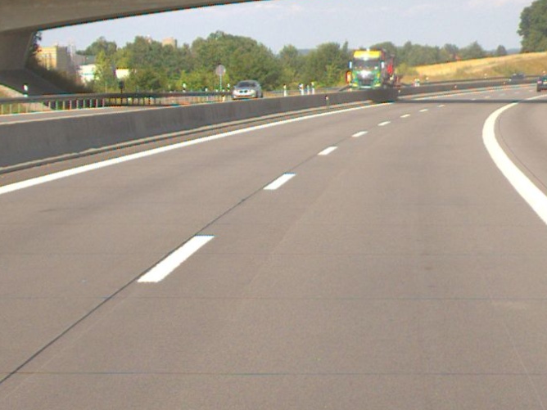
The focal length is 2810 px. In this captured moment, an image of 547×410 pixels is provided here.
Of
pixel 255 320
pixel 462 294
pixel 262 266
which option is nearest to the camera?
pixel 255 320

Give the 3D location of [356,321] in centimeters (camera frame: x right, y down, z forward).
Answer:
(51, 71, 1725)

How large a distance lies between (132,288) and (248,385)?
6.16 m

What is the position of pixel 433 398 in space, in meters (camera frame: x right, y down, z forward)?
(0.75, 0.90, 13.17)

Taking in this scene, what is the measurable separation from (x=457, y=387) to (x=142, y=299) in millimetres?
5572

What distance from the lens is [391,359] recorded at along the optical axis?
1494cm

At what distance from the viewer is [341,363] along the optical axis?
47.8 ft

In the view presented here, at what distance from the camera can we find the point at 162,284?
65.4 feet

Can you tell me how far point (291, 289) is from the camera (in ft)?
64.9

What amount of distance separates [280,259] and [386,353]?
25.3ft

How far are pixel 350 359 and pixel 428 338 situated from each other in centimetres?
130

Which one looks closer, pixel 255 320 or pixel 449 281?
pixel 255 320

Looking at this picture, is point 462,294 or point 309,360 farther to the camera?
point 462,294

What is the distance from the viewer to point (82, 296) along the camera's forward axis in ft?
62.1

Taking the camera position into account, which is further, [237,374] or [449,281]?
[449,281]

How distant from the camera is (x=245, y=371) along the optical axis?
1432 centimetres

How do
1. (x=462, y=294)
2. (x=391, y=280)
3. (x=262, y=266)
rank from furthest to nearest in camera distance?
1. (x=262, y=266)
2. (x=391, y=280)
3. (x=462, y=294)

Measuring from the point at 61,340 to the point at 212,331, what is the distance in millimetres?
1035

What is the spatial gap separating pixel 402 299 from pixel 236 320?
201 cm

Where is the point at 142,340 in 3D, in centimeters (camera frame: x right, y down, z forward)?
(-73, 76, 1591)

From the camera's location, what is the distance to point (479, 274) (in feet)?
69.4

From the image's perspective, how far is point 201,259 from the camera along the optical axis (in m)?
23.0

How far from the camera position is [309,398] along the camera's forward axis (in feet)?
43.9
